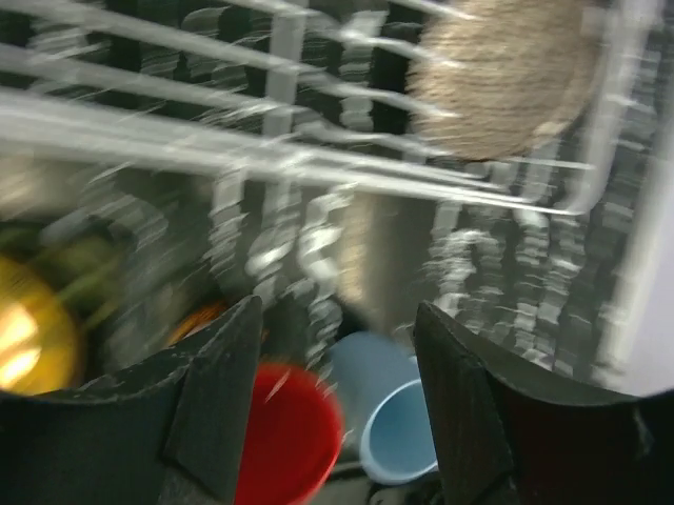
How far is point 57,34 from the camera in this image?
237mm

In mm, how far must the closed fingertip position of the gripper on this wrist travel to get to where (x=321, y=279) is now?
190

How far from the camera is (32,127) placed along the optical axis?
244 mm

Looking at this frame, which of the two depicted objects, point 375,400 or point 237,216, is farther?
point 237,216

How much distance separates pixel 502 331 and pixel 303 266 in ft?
0.764

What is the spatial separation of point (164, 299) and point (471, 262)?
0.880 ft

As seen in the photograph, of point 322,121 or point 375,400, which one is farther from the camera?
point 322,121

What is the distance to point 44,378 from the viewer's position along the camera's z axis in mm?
266

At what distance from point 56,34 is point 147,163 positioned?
8.5 cm

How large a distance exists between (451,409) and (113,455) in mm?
73

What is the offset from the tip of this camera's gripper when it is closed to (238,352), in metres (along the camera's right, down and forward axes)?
(-0.026, 0.007, -0.038)

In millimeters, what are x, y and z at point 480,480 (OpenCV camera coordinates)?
(27, 43, 78)

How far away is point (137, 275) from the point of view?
287 millimetres

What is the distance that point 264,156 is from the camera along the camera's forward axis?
29.7 cm

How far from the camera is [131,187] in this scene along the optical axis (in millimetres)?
271

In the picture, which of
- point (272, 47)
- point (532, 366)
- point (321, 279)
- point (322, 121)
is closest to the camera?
point (532, 366)

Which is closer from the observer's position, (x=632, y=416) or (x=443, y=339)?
(x=632, y=416)

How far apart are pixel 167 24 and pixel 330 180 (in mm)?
147

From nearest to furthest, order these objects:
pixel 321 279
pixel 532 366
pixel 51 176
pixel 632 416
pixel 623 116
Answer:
pixel 632 416 → pixel 532 366 → pixel 51 176 → pixel 321 279 → pixel 623 116

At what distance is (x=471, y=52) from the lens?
315 millimetres

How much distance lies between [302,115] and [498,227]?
21.4 centimetres

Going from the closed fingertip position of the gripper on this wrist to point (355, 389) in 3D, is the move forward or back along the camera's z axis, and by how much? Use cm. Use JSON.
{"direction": "forward", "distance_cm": 14.7}

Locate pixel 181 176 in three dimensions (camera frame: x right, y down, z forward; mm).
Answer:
(-109, -55, 281)

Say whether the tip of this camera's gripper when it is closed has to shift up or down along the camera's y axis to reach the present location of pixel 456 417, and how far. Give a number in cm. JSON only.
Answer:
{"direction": "down", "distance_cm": 1.7}

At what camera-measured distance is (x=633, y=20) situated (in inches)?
15.19

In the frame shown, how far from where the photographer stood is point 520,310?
0.430 metres

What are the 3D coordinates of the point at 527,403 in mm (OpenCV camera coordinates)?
(28, 22, 61)
